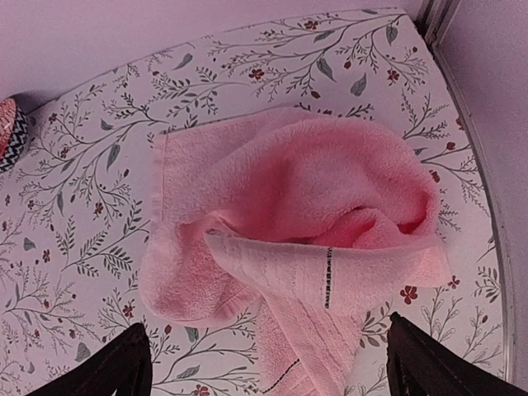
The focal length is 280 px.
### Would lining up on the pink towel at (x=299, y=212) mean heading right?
Yes

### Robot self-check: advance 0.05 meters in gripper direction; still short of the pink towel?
Yes

